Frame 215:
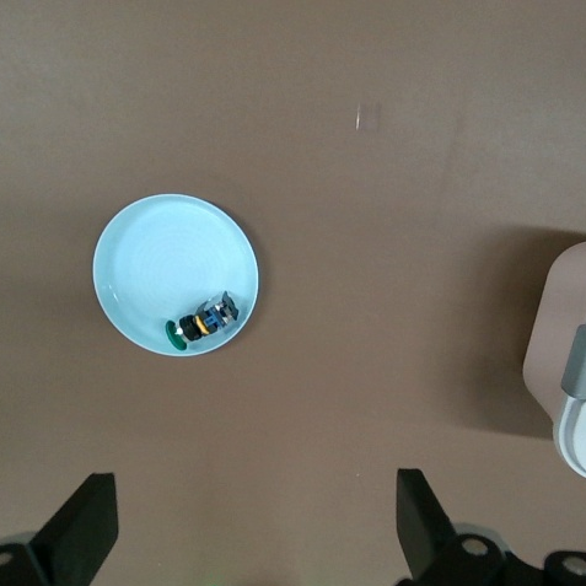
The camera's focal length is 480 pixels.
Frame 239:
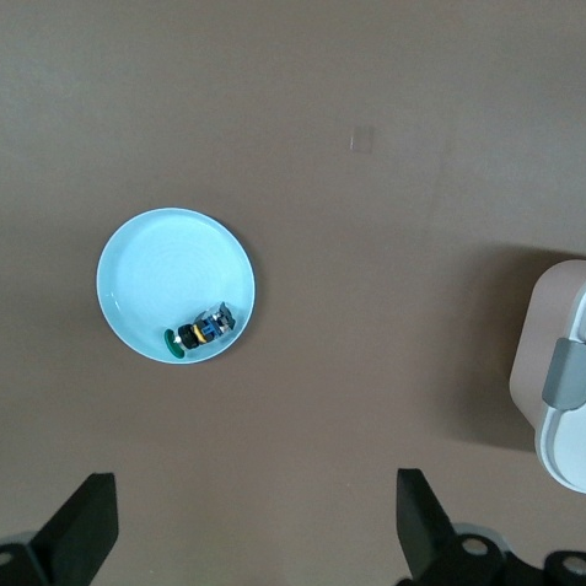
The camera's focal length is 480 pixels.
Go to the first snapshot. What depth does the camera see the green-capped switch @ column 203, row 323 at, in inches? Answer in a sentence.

From where the picture was taken, the green-capped switch @ column 203, row 323 is about 20.6 in away.

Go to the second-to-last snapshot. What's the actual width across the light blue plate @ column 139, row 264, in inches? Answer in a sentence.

The true width of the light blue plate @ column 139, row 264 is 7.3 in.

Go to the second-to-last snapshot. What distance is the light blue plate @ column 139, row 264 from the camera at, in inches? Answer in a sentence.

From where the picture was taken, the light blue plate @ column 139, row 264 is about 21.4 in away.

